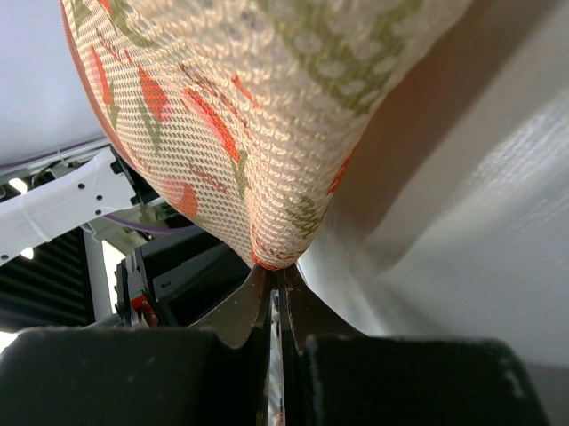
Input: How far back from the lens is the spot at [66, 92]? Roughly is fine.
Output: 26 inches.
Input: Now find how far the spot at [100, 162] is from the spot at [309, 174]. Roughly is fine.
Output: 15 inches.
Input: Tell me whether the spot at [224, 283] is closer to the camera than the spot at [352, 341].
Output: No.
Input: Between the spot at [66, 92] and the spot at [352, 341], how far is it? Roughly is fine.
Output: 32 inches.
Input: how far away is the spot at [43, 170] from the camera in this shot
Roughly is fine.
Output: 30 inches.
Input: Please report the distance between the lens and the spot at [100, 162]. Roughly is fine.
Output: 15 inches.
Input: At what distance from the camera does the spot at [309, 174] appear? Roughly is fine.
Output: 3 inches.
